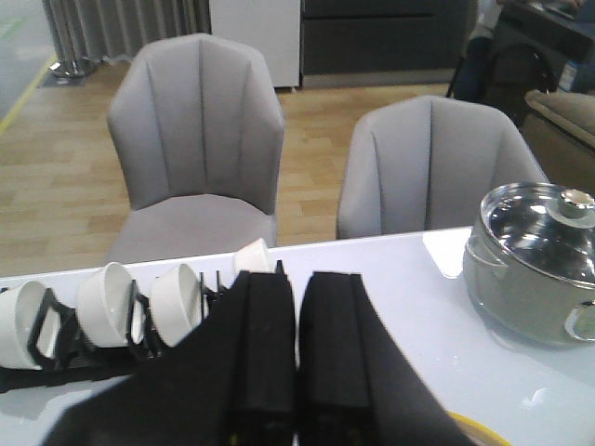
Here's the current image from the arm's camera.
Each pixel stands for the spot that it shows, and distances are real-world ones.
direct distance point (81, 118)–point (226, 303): 3.28m.
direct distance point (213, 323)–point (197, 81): 1.33m.
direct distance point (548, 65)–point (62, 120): 2.77m.
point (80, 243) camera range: 2.00m.
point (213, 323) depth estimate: 0.09m.
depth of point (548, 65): 1.87m.
